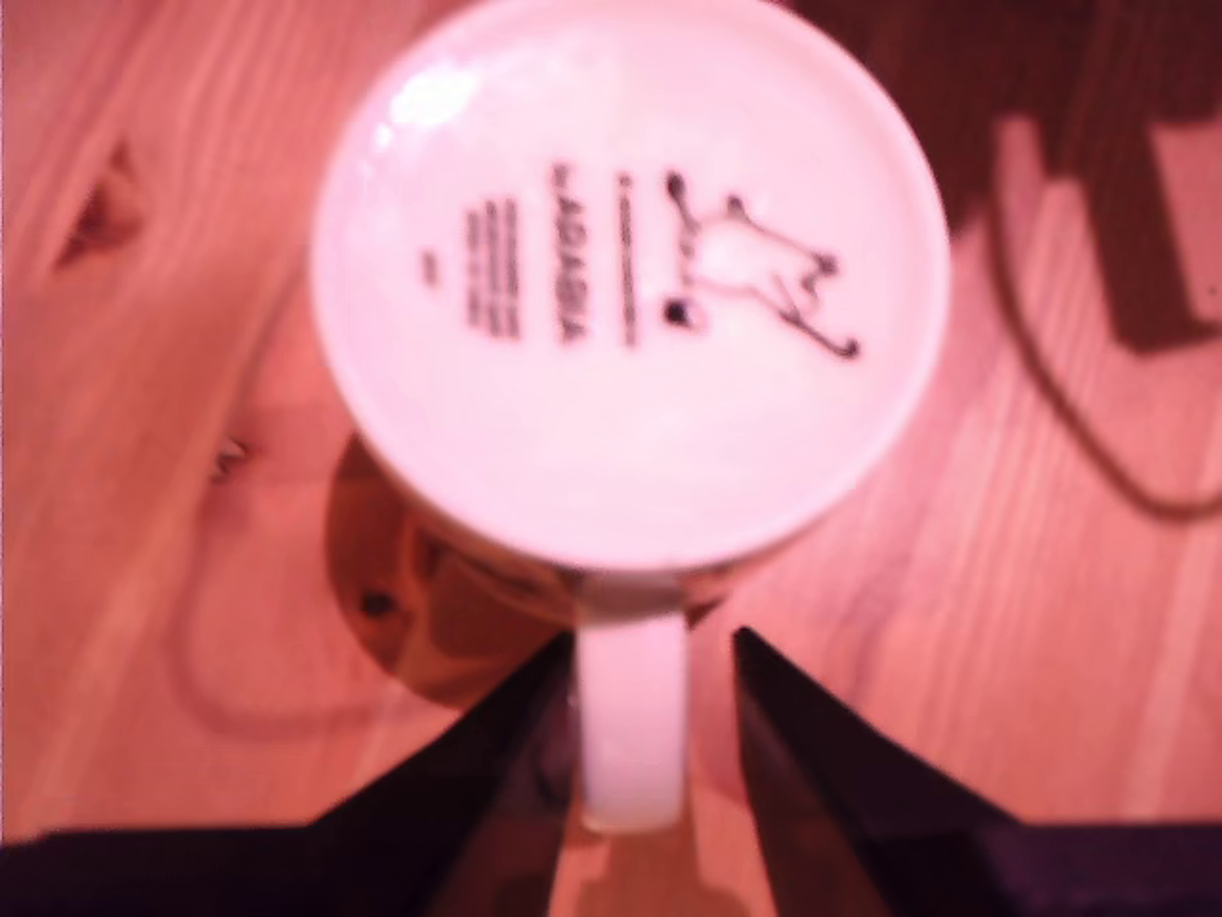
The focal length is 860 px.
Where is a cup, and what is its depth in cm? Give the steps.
Position in the image: (631, 258)
Endpoints: (415, 505), (938, 200)
Apparent span = sqrt((938 - 415)^2 + (505 - 200)^2) = 605 px
True span ≈ 6.9 cm
Depth = focal length * true span / apparent span = 860 * 6.9 / 605 = 9.8 cm
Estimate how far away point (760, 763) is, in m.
0.111
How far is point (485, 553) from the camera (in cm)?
9.9
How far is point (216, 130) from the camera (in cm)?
18.2
